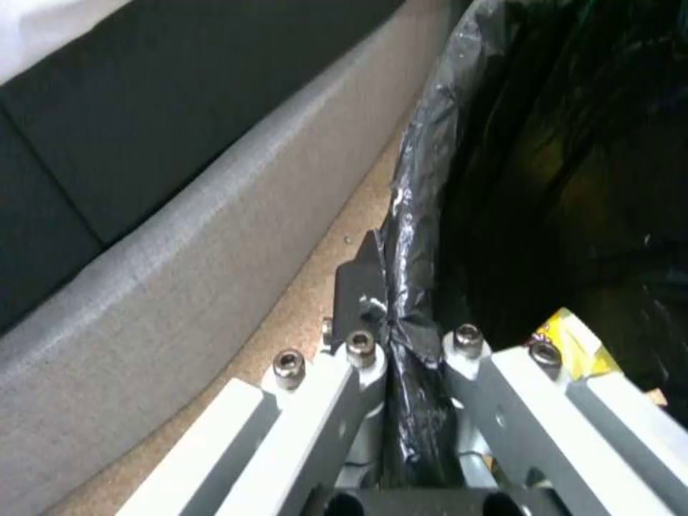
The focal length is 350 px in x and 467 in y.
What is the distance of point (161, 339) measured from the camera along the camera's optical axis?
0.358 m

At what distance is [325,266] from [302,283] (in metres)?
0.040

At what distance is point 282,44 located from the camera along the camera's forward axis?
366 millimetres

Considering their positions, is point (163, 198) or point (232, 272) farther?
point (232, 272)

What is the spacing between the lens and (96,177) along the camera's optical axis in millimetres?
279

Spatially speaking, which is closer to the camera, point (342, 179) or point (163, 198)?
point (163, 198)

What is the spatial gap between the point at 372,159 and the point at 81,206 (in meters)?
0.427

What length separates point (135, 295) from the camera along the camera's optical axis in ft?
1.026

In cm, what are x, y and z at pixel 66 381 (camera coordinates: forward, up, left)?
(30.7, -8.0, 25.0)

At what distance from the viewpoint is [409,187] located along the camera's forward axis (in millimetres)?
124

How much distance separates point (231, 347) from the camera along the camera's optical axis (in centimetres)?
44.8

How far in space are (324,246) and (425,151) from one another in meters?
0.414

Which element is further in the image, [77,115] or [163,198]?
[163,198]

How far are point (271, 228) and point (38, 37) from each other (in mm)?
245

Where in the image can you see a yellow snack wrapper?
(572, 344)

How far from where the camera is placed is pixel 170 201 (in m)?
0.337

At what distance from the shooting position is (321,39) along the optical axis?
15.85 inches

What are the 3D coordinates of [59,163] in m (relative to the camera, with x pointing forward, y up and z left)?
(0.257, 0.056, 0.214)
